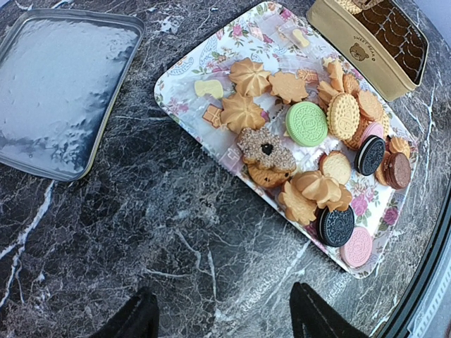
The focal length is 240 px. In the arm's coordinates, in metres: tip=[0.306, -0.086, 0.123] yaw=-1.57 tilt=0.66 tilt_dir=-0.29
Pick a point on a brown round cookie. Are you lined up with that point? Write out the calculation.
Brown round cookie: pixel (397, 165)
Going straight down, the gripper lands at: (196, 259)
Offset right in the picture ≈ 0.225 m
Offset up in the picture ≈ 0.083 m
Picture right, in the arm's axes = (cos(yaw), sin(yaw)) = (cos(-1.57), sin(-1.57)) = (0.001, -1.000)
Picture up, in the arm's axes = (-sin(yaw), cos(yaw)) = (1.000, 0.001)
Move = offset right · picture right + offset up · picture up = 0.225 · (0.001, -1.000) + 0.083 · (1.000, 0.001) = (0.083, -0.225) m
Target = tip + move = (0.306, -0.086) + (0.083, -0.225) = (0.389, -0.311) m
Length of the move = √(0.083² + (-0.225)²) = 0.240 m
Lined up (within 0.02 m)? 0.240 ≥ 0.02, so no
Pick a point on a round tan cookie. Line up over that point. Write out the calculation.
Round tan cookie: pixel (343, 116)
Going straight down, the gripper lands at: (196, 259)
Offset right in the picture ≈ 0.136 m
Offset up in the picture ≈ 0.126 m
Picture right, in the arm's axes = (cos(yaw), sin(yaw)) = (cos(-1.57), sin(-1.57)) = (0.001, -1.000)
Picture up, in the arm's axes = (-sin(yaw), cos(yaw)) = (1.000, 0.001)
Move = offset right · picture right + offset up · picture up = 0.136 · (0.001, -1.000) + 0.126 · (1.000, 0.001) = (0.126, -0.136) m
Target = tip + move = (0.306, -0.086) + (0.126, -0.136) = (0.432, -0.222) m
Length of the move = √(0.126² + (-0.136)²) = 0.185 m
Lined up already (within 0.02 m)? 0.185 ≥ 0.02, so no
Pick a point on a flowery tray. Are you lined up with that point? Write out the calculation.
Flowery tray: pixel (254, 35)
Going straight down, the gripper lands at: (196, 259)
Offset right in the picture ≈ 0.062 m
Offset up in the picture ≈ 0.237 m
Picture right, in the arm's axes = (cos(yaw), sin(yaw)) = (cos(-1.57), sin(-1.57)) = (0.001, -1.000)
Picture up, in the arm's axes = (-sin(yaw), cos(yaw)) = (1.000, 0.001)
Move = offset right · picture right + offset up · picture up = 0.062 · (0.001, -1.000) + 0.237 · (1.000, 0.001) = (0.237, -0.062) m
Target = tip + move = (0.306, -0.086) + (0.237, -0.062) = (0.543, -0.148) m
Length of the move = √(0.237² + (-0.062)²) = 0.245 m
Lined up (within 0.02 m)? 0.245 ≥ 0.02, so no
